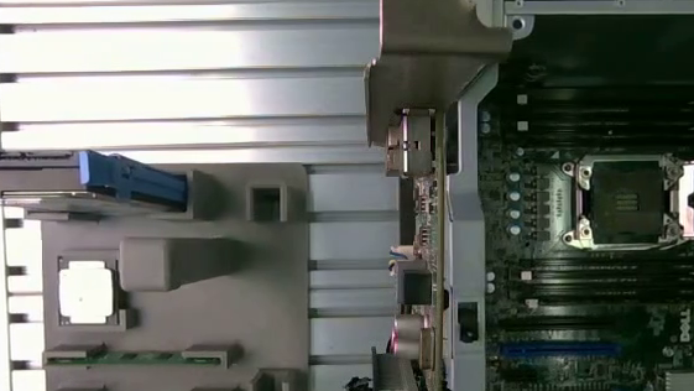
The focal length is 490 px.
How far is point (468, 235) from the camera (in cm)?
23.6
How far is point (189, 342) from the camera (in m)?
0.401
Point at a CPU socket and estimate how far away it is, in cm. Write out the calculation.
Position in the image: (624, 193)
Edge pixels: (574, 202), (677, 202)
Apparent size = 677 − 574 = 103 px
True size ≈ 8.1 cm
Depth = focal length × true size ÷ apparent size = 490 × 8.1 ÷ 103 = 38.5 cm
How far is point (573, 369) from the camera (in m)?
0.390
